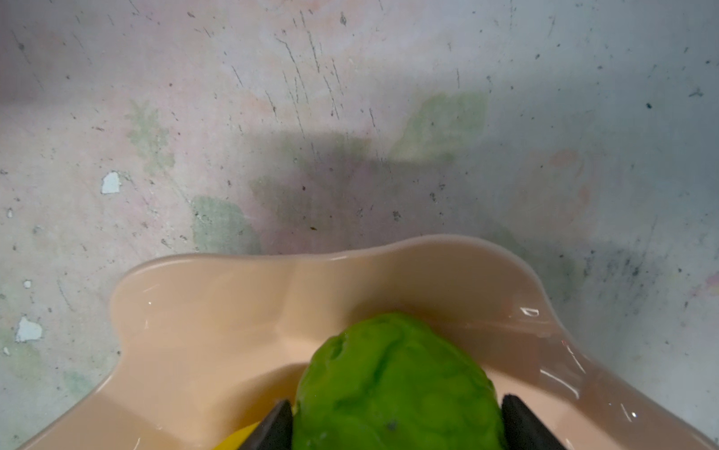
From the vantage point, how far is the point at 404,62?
14.3 cm

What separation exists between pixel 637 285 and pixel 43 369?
32.0 cm

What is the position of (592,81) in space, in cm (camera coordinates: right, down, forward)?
(10.7, -6.1, 12.9)

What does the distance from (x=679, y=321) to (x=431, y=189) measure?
0.136 metres

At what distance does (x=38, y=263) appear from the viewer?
0.598 ft

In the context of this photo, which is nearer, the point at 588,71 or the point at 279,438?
the point at 279,438

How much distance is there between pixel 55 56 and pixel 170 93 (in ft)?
0.196

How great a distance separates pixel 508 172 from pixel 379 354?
0.340 ft

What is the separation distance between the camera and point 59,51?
0.561 feet

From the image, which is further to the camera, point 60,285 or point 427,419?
point 60,285

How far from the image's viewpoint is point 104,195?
6.81 inches

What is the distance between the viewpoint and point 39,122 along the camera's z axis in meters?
0.176

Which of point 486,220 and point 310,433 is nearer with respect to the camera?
point 310,433

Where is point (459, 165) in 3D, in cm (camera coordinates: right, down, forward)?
(4.9, -2.6, 14.1)

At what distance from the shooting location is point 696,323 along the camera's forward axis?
0.414 feet

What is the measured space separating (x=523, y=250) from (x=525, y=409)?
0.078 metres

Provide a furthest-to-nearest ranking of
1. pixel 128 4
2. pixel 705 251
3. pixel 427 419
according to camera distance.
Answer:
pixel 128 4
pixel 705 251
pixel 427 419

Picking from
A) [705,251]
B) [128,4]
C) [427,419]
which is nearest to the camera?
[427,419]

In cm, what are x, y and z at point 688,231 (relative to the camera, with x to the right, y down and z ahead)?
(15.6, 0.2, 12.5)

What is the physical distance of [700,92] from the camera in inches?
4.78

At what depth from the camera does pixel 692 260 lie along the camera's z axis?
0.125m

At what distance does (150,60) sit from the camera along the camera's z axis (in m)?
0.164
